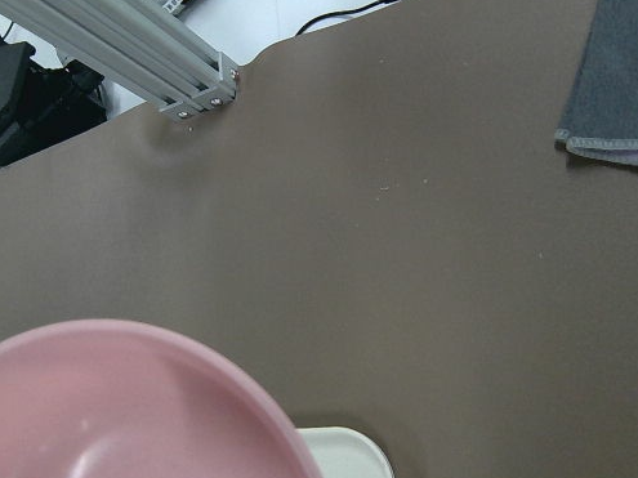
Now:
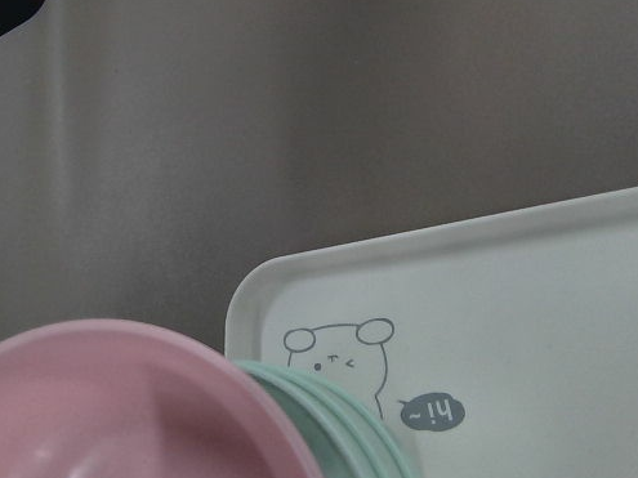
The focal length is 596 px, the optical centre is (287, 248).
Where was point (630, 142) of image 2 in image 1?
hidden
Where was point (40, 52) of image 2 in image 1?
out of view
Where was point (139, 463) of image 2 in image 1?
out of view
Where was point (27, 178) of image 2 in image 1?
out of view
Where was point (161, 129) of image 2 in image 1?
[16, 317]
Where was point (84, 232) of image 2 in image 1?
out of view
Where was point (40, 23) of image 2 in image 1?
out of view
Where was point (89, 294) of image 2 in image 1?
out of view
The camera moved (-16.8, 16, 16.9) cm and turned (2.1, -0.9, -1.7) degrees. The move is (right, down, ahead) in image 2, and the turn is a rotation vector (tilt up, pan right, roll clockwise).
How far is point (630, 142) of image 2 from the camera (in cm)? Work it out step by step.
In image 1: hidden, so can't triangulate
Depth by eye ≈ 24.7 cm
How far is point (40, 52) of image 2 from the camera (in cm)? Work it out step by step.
In image 1: out of view, so can't triangulate
Depth by eye ≈ 50.8 cm
